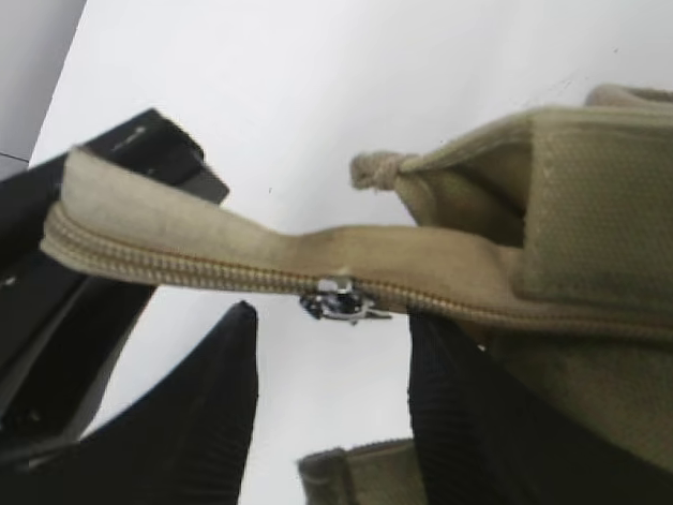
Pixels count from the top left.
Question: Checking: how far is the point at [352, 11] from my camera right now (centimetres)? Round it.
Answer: 38 cm.

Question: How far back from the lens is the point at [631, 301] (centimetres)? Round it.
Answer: 11 cm.

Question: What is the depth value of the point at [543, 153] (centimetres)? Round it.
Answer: 11 cm.

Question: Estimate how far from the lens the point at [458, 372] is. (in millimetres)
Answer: 87 mm.

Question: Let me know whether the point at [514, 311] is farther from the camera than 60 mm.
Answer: Yep.

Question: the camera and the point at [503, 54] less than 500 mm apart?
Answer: Yep.

